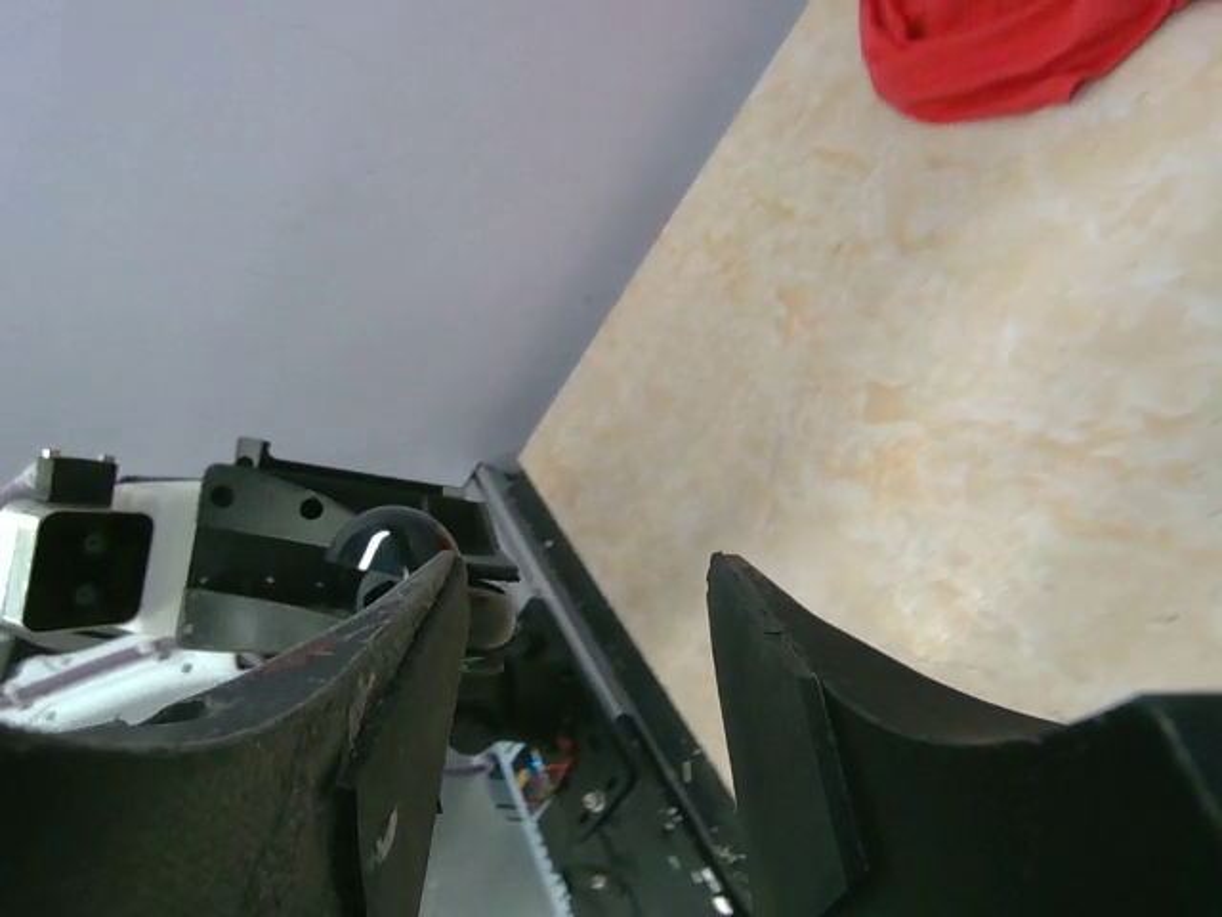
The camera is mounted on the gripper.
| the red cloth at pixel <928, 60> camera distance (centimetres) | 48.3 |
